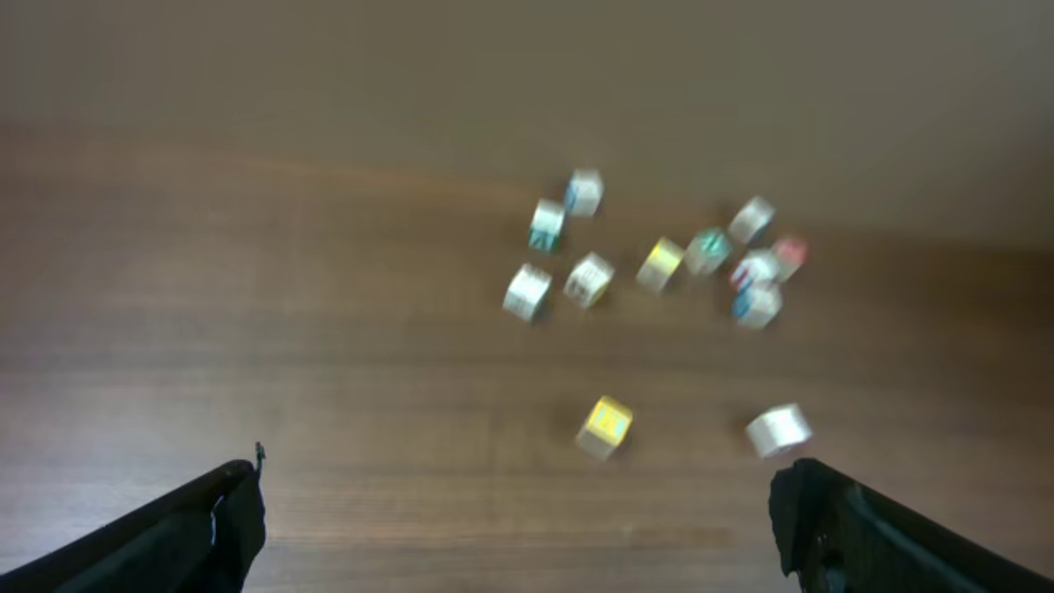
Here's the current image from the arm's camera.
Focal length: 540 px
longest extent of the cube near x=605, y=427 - 5 cm
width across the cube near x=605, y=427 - 3 cm
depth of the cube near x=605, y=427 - 42 cm
